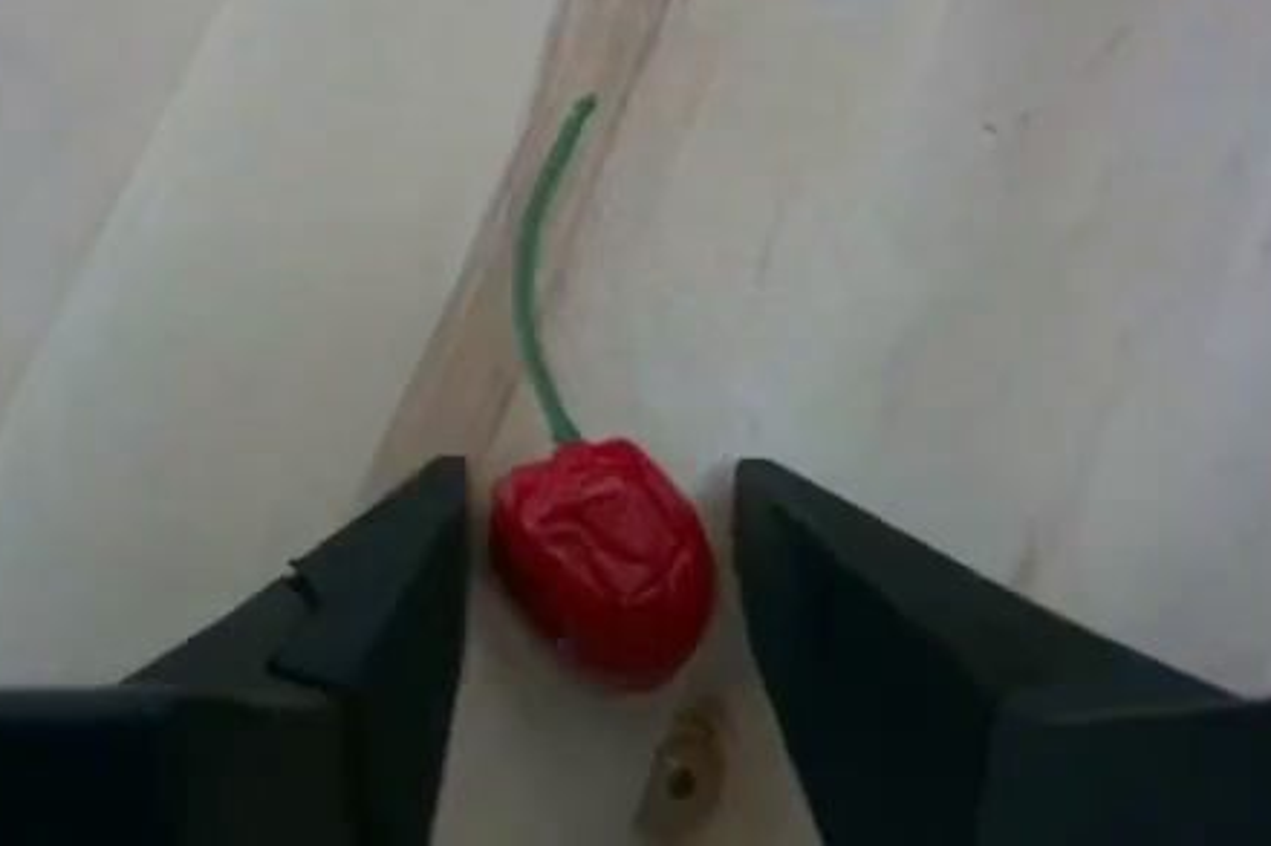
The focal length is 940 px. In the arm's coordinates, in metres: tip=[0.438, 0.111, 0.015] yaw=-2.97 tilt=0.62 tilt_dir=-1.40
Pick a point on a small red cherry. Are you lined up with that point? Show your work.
Small red cherry: pixel (596, 564)
Going straight down, the gripper lands at: (606, 498)
Gap right in the picture ≈ -0.002 m
Gap up in the picture ≈ -0.009 m
Picture right, in the arm's axes = (cos(yaw), sin(yaw)) = (cos(-2.97), sin(-2.97)) = (-0.985, -0.171)
Picture up, in the arm's axes = (-sin(yaw), cos(yaw)) = (0.171, -0.985)
Move = gap right * picture right + gap up * picture up = -0.002 * (-0.985, -0.171) + (-0.009) * (0.171, -0.985) = (0.000, 0.009) m
Goal = tip + move = (0.438, 0.111) + (0.000, 0.009) = (0.438, 0.120) m
Length of the move = sqrt(0.000^2 + 0.009^2) = 0.009 m
Lined up (within 0.02 m)? 0.009 < 0.02, so yes
